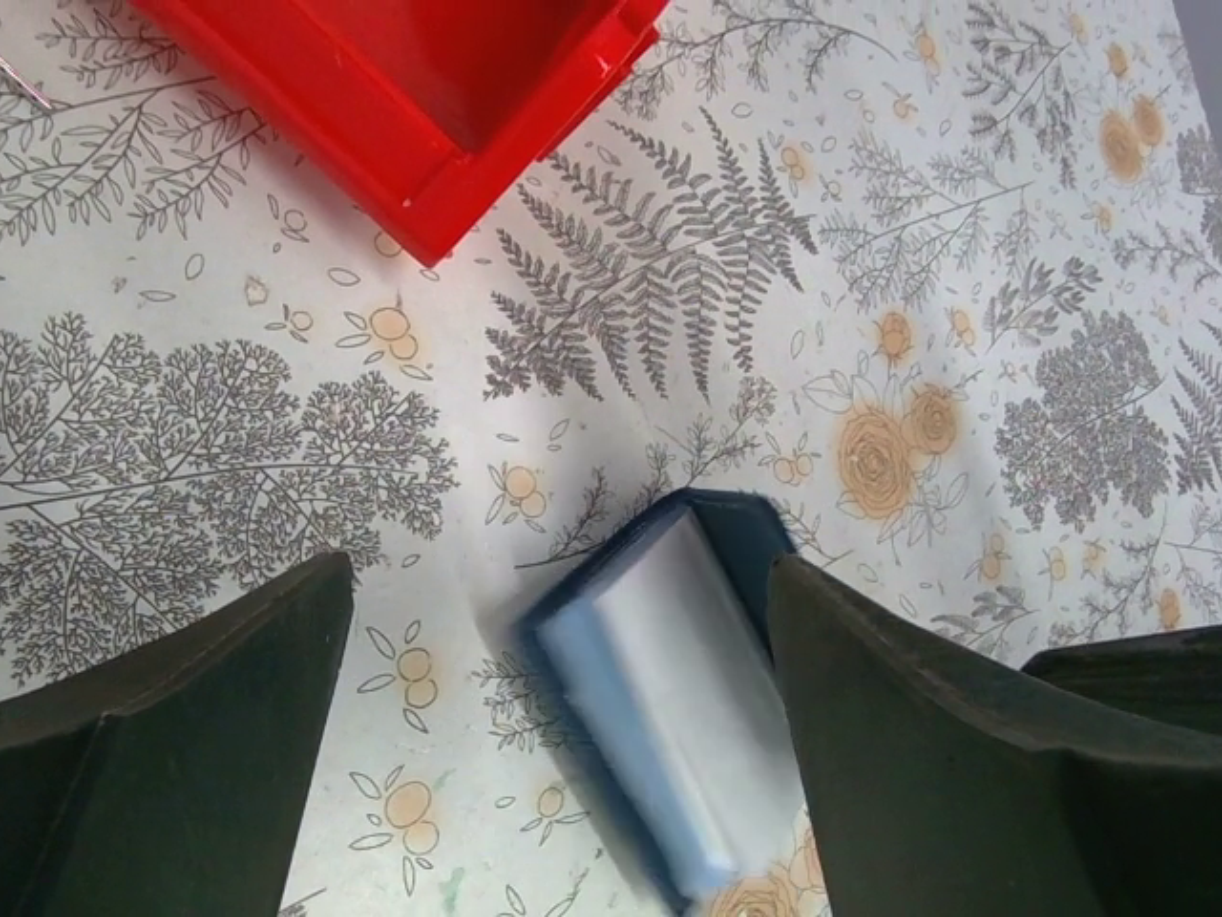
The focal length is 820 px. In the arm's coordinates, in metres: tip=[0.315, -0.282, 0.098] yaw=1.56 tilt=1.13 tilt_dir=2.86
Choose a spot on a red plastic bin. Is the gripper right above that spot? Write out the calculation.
Red plastic bin: pixel (470, 94)
Going straight down, the gripper lands at: (407, 588)
Error right in the picture: about 0.011 m
Error up in the picture: about 0.151 m
Picture right, in the arm's axes = (cos(yaw), sin(yaw)) = (cos(1.56), sin(1.56)) = (0.011, 1.000)
Picture up, in the arm's axes = (-sin(yaw), cos(yaw)) = (-1.000, 0.011)
Move = error right * picture right + error up * picture up = 0.011 * (0.011, 1.000) + 0.151 * (-1.000, 0.011) = (-0.151, 0.013) m
Goal = tip + move = (0.315, -0.282) + (-0.151, 0.013) = (0.164, -0.269) m
Length of the move = sqrt((-0.151)^2 + 0.013^2) = 0.152 m
Lined up (within 0.02 m)? 0.152 >= 0.02, so no
